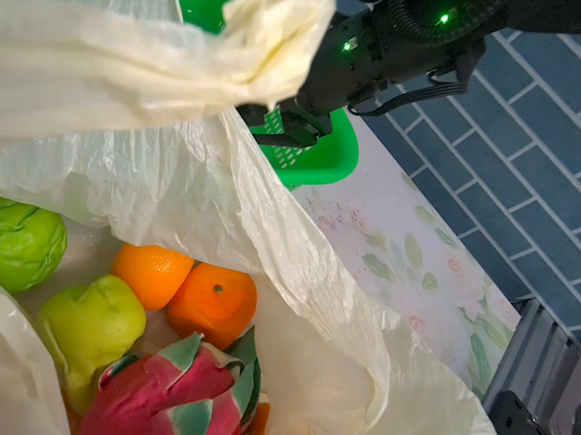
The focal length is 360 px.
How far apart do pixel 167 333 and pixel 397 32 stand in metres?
0.240

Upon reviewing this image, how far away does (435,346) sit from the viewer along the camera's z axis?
0.498 meters

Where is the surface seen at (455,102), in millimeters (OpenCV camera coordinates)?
(236, -160, 666)

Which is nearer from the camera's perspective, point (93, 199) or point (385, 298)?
point (93, 199)

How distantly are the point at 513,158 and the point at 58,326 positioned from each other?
0.657 metres

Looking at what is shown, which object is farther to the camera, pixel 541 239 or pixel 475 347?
pixel 541 239

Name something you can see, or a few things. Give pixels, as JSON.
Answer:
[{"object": "pale yellow see-through bag", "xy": [248, 214]}]

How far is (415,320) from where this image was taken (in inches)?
19.68

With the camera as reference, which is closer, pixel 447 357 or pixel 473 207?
pixel 447 357

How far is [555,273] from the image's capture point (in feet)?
2.200

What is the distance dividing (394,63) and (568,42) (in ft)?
1.366

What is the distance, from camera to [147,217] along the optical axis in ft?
0.548

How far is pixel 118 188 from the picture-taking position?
0.158 metres

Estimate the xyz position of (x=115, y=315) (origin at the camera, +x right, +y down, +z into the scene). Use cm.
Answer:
(-11.0, 5.8, 20.7)

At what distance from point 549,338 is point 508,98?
341mm

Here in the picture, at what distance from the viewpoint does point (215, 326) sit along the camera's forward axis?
0.236 m

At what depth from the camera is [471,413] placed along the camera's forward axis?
0.205m

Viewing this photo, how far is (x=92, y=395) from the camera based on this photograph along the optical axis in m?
0.192
